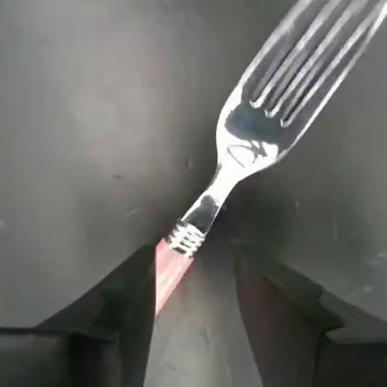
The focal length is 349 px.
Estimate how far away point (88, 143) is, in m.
0.132
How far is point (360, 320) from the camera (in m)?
0.061
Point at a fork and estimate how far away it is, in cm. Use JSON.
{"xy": [246, 140], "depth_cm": 12.0}
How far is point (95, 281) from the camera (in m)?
0.139
